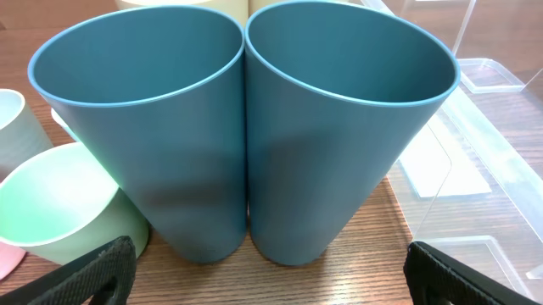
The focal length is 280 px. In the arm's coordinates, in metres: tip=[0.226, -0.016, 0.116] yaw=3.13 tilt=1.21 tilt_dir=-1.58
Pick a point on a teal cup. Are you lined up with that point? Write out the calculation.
Teal cup: at (353, 75)
Going straight down, the gripper lands: below the image
Error right in the image ≈ 0.049 m
Error up in the image ≈ 0.105 m
Image right, in the arm's axes = (cos(yaw), sin(yaw)) = (cos(3.13), sin(3.13)) = (-1.000, 0.012)
Image up, in the arm's axes = (-sin(yaw), cos(yaw)) = (-0.012, -1.000)
Move = error right × image right + error up × image up = 0.049 × (-1.000, 0.012) + 0.105 × (-0.012, -1.000) = (-0.050, -0.104) m
Goal = tip + move = (0.226, -0.016) + (-0.050, -0.104) = (0.176, -0.120) m
Length of the move = √((-0.050)² + (-0.104)²) = 0.115 m
Lined up (within 0.02 m)? 0.115 ≥ 0.02, so no
